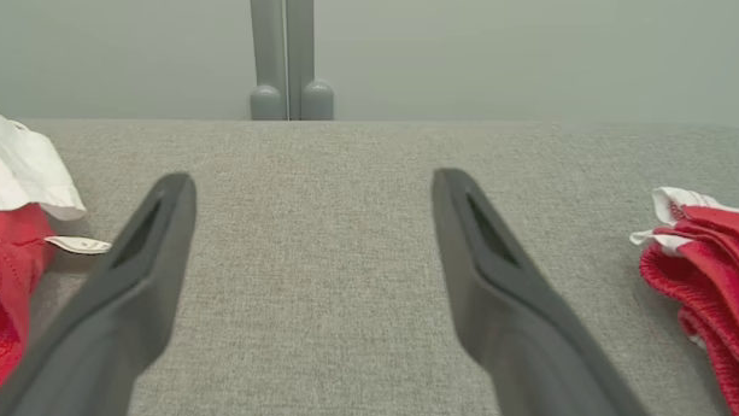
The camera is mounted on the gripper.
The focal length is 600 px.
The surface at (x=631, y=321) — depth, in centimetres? 28.4 centimetres
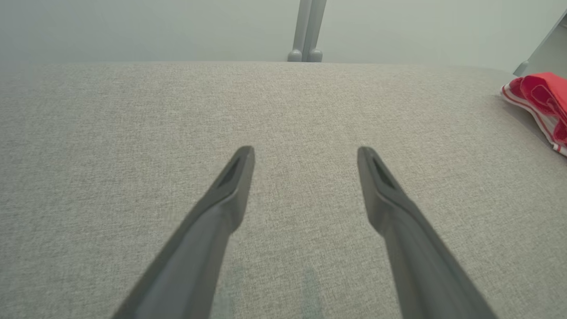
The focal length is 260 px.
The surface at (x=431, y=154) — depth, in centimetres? 25.9 centimetres
